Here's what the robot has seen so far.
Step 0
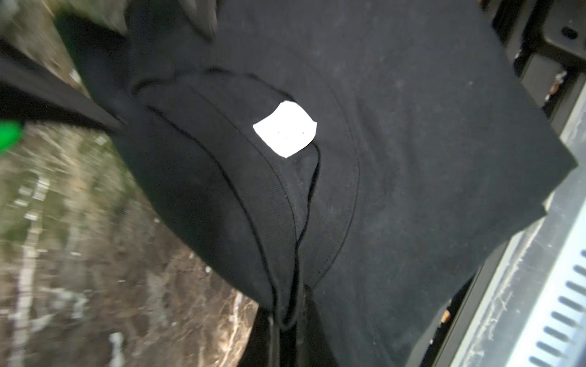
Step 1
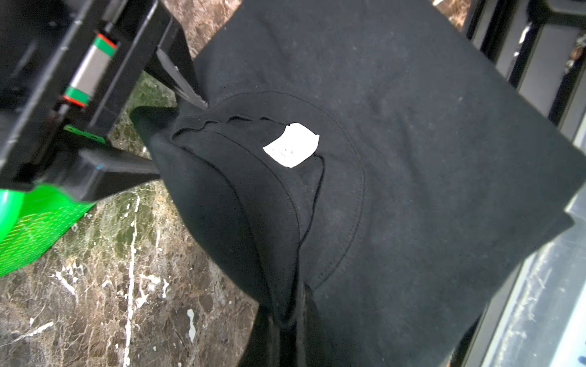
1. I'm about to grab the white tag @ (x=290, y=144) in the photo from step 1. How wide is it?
1.3 inches
